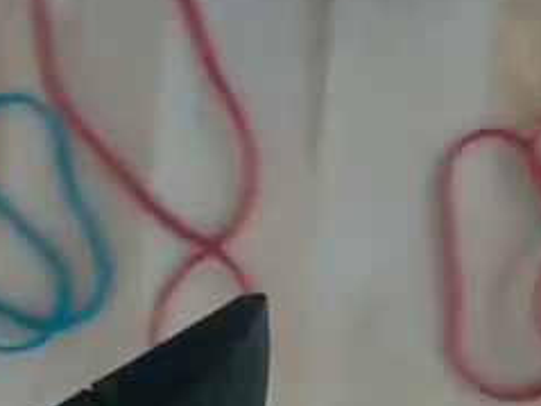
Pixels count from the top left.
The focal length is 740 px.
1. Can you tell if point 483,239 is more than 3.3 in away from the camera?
Yes.
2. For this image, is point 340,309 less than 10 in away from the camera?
Yes.
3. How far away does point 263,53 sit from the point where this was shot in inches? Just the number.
8.2
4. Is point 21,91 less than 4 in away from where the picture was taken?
No.
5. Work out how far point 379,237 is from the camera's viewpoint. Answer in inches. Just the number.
7.7
